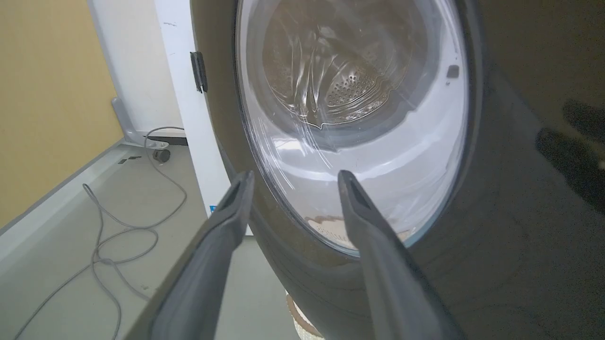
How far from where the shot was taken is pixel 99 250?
629mm

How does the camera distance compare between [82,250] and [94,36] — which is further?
[94,36]

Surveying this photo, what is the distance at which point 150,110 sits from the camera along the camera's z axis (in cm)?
100.1

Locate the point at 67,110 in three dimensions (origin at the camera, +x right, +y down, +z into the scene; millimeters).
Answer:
(-770, -180, 737)

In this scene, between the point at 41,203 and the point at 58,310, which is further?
the point at 41,203

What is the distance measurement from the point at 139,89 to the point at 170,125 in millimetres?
185

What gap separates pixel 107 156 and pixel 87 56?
384 millimetres

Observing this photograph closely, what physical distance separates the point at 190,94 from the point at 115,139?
773 millimetres

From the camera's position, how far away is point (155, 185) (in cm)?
86.3

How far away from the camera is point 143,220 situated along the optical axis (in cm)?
72.7

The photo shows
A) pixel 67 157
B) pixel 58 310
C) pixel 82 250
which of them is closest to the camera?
pixel 58 310

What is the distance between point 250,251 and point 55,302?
18.38 inches

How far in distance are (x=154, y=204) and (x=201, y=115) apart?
51.3 cm

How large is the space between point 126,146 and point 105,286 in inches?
27.21

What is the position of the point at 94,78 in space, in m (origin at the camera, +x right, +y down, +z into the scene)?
(-0.748, -0.316, 0.817)

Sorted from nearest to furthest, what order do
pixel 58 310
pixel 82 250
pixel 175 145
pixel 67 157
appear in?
pixel 58 310
pixel 82 250
pixel 67 157
pixel 175 145

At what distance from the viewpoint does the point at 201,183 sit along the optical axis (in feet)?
1.788

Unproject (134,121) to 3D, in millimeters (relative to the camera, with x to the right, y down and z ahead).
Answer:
(-742, -194, 1027)

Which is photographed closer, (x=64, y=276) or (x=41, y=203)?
(x=64, y=276)

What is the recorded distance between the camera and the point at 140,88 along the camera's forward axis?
94.0 centimetres

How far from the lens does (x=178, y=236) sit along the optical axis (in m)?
0.676

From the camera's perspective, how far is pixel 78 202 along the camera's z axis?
2.575ft

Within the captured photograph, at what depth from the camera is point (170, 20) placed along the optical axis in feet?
1.159
